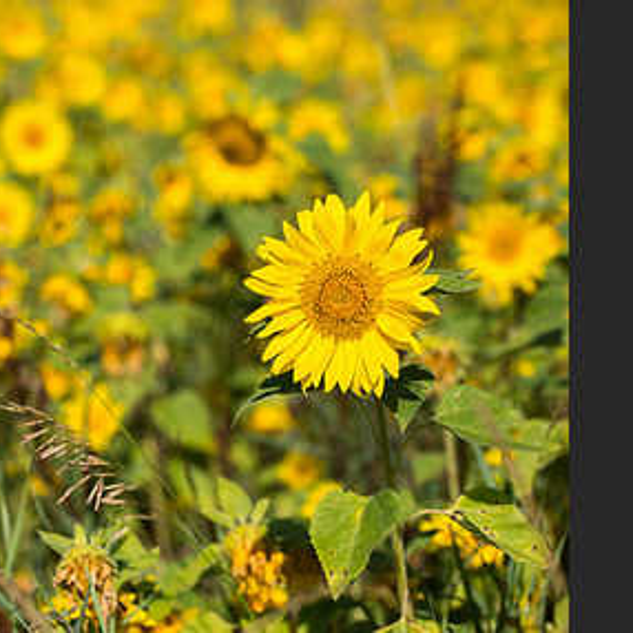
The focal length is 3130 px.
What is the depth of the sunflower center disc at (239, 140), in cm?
363.2
